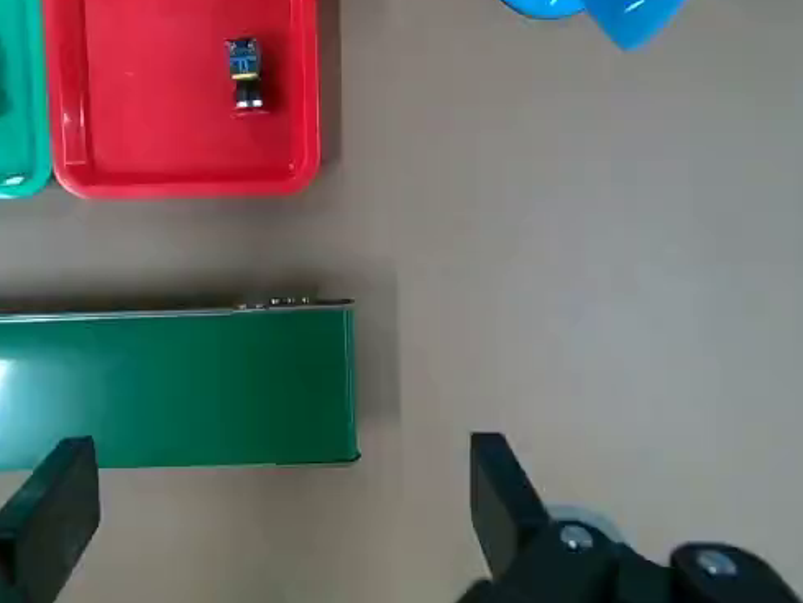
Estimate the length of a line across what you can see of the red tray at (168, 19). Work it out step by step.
True size: about 26.0 cm
Edge pixels: (47, 23), (316, 15)
Size in the image = sqrt((316 - 47)^2 + (23 - 15)^2) = 269 px
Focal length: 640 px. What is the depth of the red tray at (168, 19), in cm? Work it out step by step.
Distance from the camera = focal length * true size / size in the image = 640 * 26.0 / 269 = 61.9 cm
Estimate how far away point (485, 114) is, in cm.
64.6
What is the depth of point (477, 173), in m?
0.65
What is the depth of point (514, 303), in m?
0.67
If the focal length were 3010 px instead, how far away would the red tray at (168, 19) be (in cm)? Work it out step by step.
Distance from the camera = focal length * true size / size in the image = 3010 * 26.0 / 269 = 290.9 cm
